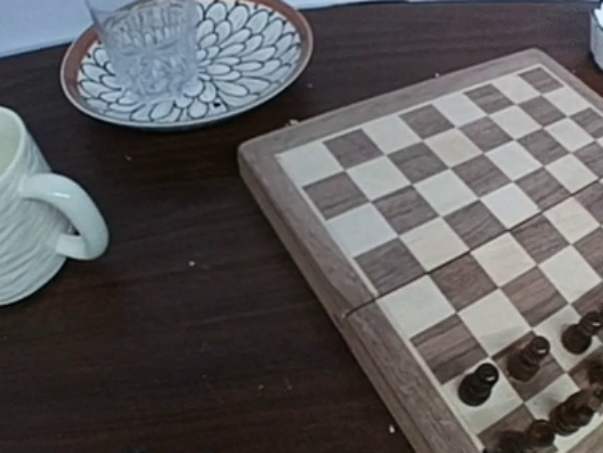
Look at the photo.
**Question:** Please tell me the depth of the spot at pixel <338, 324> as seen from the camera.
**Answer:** 284 millimeters

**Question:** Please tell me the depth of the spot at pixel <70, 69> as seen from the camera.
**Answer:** 394 millimeters

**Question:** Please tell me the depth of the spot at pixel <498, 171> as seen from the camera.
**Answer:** 335 millimeters

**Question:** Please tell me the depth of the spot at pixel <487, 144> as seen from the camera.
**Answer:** 351 millimeters

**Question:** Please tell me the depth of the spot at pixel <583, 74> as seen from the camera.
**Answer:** 450 millimeters

